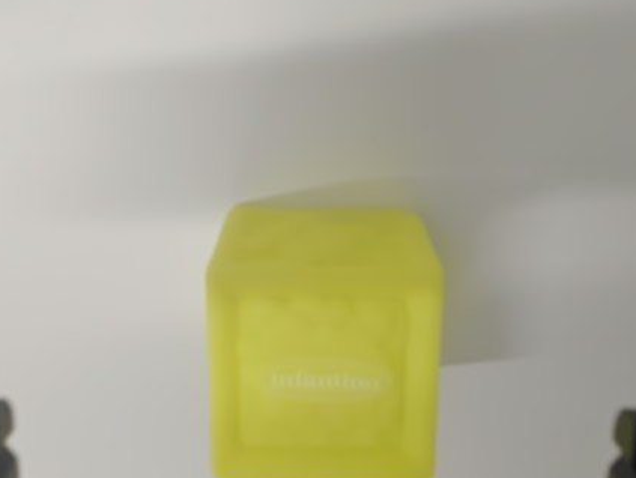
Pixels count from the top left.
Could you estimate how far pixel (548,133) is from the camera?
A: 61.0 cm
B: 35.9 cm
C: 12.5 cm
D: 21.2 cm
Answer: D
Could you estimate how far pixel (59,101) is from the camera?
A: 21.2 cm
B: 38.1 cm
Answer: A
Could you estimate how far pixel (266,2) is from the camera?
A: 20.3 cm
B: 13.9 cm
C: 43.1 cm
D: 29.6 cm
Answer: A
